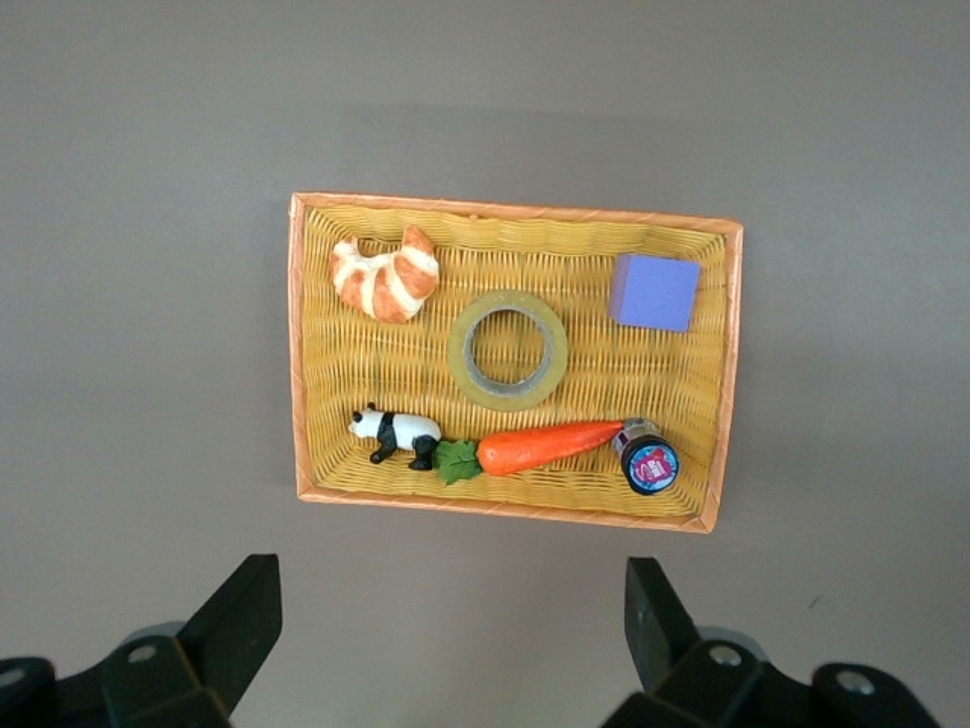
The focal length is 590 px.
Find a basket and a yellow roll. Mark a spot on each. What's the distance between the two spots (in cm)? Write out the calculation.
Basket: at (669, 378), depth: about 57.9 cm
Yellow roll: at (503, 398), depth: about 54.7 cm
Gap across the image: about 16.5 cm
Depth gap = 57.9 - 54.7 = 3.2 cm
Straight-line distance = sqrt(gap across the image^2 + depth gap^2) = sqrt(16.5^2 + 3.2^2) = 16.8 cm
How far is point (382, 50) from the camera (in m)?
0.549
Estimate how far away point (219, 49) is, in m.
0.554
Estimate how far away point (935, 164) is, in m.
0.545
